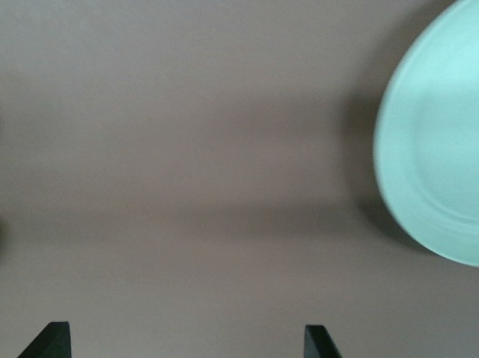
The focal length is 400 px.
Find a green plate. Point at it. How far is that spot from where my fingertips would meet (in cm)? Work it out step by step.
Where the fingertips would meet: at (191, 332), depth ≈ 16.4 cm
Green plate: at (459, 129), depth ≈ 30.8 cm
Ahead = object depth − fingertip depth = 30.8 − 16.4 = 14.4 cm
Right of the fingertips ≈ 20.0 cm
Down from the fingertips ≈ -10.6 cm
Distance = √(ahead² + right² + down²) = √(14.4² + 20.0² + (-10.6)²) = 26.8 cm
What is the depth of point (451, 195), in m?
0.325
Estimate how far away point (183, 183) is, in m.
0.343
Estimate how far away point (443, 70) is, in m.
0.292
